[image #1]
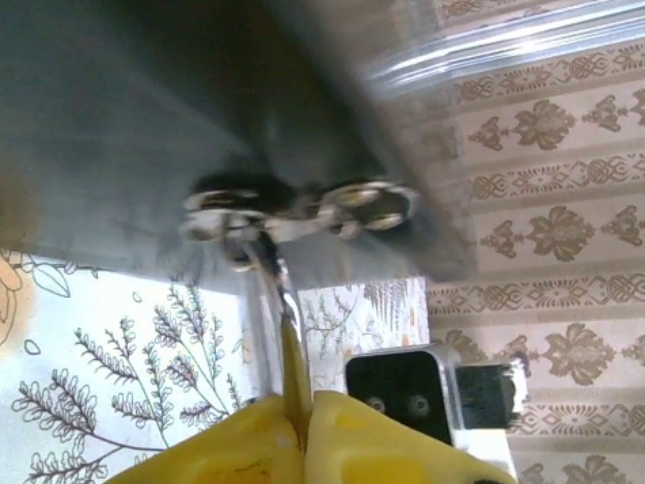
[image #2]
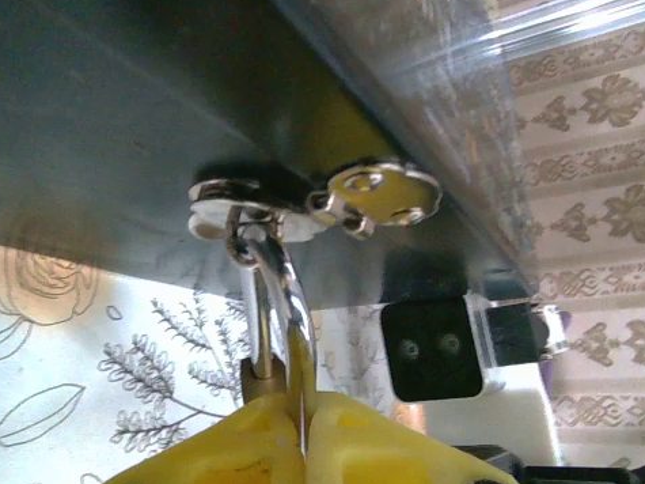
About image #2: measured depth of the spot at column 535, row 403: 20.1 centimetres
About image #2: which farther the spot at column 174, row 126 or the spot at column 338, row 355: the spot at column 338, row 355
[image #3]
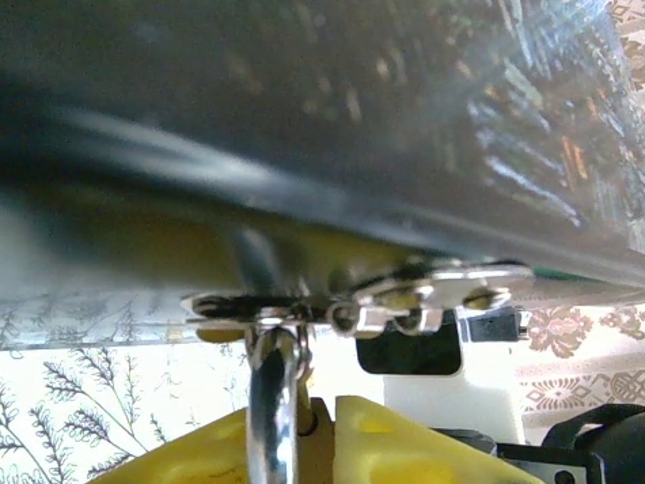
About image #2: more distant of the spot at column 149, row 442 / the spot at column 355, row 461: the spot at column 149, row 442
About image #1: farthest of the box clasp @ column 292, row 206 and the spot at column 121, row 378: the spot at column 121, row 378
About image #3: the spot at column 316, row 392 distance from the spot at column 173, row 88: 29.9 centimetres
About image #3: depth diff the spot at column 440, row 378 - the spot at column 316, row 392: -11.8 centimetres
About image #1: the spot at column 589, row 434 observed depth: 59.3 centimetres
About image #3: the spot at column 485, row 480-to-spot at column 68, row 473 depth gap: 7.4 centimetres
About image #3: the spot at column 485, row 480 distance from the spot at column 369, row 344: 13.9 centimetres
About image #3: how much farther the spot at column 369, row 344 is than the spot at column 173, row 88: 17.2 centimetres
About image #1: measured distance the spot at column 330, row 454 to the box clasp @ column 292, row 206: 3.8 centimetres
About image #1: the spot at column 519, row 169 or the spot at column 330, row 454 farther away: the spot at column 519, row 169
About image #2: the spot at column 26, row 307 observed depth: 10.4 centimetres
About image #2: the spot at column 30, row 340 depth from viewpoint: 10.4 centimetres
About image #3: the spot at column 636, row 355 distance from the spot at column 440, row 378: 48.1 centimetres
